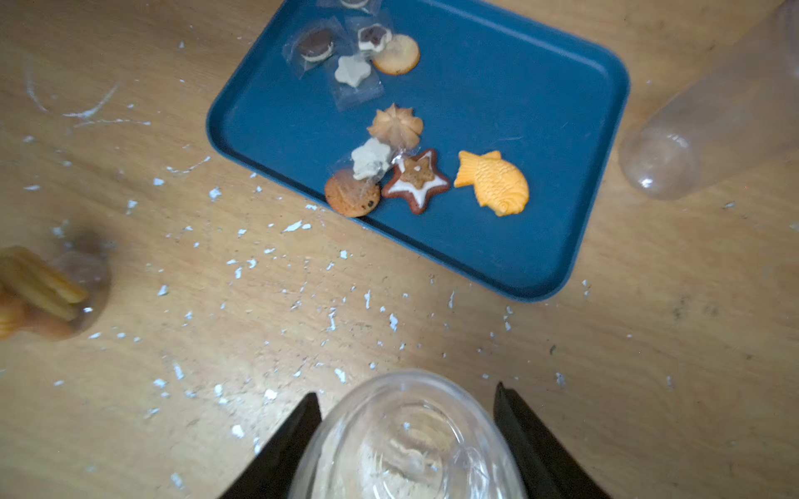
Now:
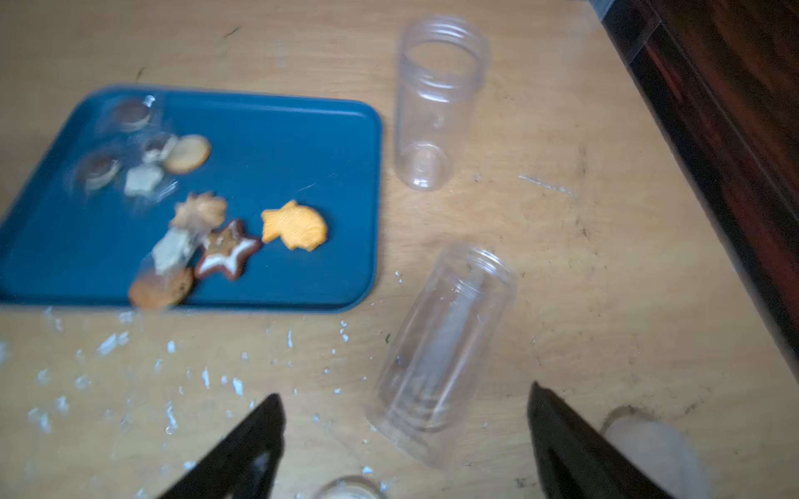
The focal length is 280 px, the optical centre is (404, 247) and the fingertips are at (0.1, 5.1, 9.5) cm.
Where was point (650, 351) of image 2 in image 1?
out of view
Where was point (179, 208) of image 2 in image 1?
[378, 116]
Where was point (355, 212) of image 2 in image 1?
[559, 191]
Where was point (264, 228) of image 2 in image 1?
[459, 171]
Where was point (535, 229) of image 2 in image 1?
[788, 307]
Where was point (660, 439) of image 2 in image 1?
out of view
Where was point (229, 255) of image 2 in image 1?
[420, 188]
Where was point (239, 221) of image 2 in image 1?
[434, 153]
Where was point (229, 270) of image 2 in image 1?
[416, 203]
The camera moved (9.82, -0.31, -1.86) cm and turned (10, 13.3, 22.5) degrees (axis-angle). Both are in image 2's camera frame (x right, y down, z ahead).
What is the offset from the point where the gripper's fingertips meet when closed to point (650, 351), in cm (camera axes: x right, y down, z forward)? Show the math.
Same point in image 1: out of view, so can't triangulate
Estimated depth ≈ 24.1 cm
Right of the camera ≈ 21.2 cm
Down from the camera ≈ 8.4 cm
Offset = (right, down, depth) - fingertips = (21.2, 8.4, 24.1) - (0.1, 5.1, 9.5) = (21.1, 3.3, 14.6) cm
Between the fingers? no
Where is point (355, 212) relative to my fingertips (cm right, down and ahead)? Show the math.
Same point in image 1: (559, 191)
Lens distortion: small
With the camera's turn undone = (559, 191) rotated by (-10, -13.3, -22.5) degrees = (461, 205)
Shift in x = 461 - 355 = 106 px
Pixels from centre = 461 - 404 = 57 px
Depth = (focal length × move right - pixels from centre × move ahead) / shift = (280 × 9.82 - 57 × (-1.86)) / 106 = (2749.6 - (-106.02)) / 106 = 2855.62 / 106 = 26.9 cm
Right of the camera ≈ -4.7 cm
Down from the camera ≈ -3.1 cm
Offset = (right, down, depth) - fingertips = (-4.7, -3.1, 26.9) - (0.1, 5.1, 9.5) = (-4.8, -8.2, 17.4) cm
Between the fingers? no
